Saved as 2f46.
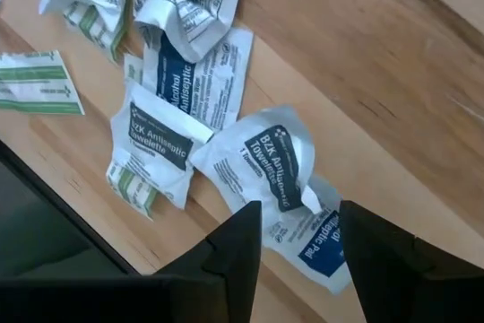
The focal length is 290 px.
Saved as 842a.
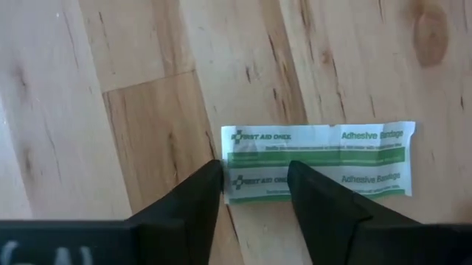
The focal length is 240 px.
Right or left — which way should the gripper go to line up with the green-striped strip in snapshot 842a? Right.
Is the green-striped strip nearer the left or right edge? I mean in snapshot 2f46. Left.
